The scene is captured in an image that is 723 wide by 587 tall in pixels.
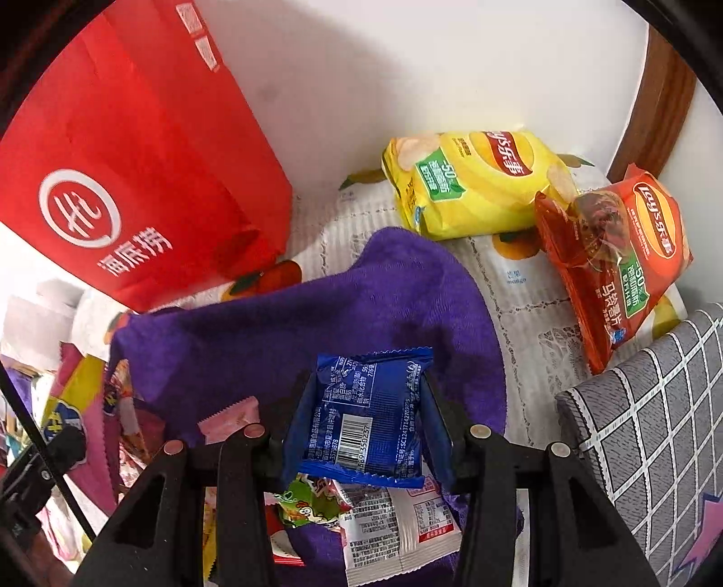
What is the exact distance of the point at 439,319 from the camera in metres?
0.15

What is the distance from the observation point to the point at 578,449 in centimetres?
11.3

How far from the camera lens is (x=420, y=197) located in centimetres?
17.6

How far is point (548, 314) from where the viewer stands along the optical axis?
171 mm

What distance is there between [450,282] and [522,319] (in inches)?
2.83

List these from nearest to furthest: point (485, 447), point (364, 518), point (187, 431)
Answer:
point (485, 447), point (364, 518), point (187, 431)

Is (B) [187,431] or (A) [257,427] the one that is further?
(B) [187,431]

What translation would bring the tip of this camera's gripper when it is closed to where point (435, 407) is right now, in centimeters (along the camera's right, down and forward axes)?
(2.2, -0.3, -4.1)

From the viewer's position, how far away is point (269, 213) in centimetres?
20.8

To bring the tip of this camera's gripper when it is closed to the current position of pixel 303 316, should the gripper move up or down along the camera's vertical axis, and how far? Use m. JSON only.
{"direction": "up", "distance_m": 0.031}

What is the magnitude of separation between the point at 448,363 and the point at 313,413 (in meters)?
0.08

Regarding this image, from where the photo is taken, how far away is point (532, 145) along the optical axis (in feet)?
0.60

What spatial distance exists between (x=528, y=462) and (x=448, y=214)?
157 mm

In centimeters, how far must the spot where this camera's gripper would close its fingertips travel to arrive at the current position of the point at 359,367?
1.7

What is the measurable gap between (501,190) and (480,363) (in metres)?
0.13

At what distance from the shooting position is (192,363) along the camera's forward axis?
200 millimetres

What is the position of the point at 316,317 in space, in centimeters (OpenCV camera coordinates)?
(-3.4, 0.6, 18.2)

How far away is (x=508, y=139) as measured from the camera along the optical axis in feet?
0.60

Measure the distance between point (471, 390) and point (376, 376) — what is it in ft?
0.17

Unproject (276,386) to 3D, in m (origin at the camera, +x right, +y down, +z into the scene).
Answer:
(-0.063, 0.055, 0.181)

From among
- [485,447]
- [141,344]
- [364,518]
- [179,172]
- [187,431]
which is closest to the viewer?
[485,447]

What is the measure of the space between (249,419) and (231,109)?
0.22 metres

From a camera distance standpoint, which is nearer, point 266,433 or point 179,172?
point 266,433

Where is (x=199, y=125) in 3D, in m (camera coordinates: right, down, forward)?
(-0.096, -0.105, 0.112)

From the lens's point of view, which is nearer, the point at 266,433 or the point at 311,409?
the point at 266,433

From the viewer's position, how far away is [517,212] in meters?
0.18

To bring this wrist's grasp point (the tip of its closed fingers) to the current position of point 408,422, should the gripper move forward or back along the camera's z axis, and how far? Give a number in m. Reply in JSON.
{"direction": "back", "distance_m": 0.028}
